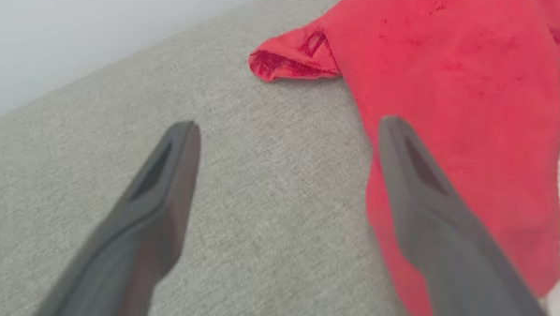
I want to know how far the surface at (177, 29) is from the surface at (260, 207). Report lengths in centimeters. Around 40.5 centimeters
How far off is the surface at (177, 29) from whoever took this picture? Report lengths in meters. Around 0.577 meters
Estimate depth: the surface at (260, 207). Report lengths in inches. Around 9.4 inches
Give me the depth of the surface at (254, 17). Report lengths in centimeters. Around 39.6 centimeters
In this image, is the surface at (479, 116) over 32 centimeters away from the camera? No
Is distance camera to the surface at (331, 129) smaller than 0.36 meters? Yes
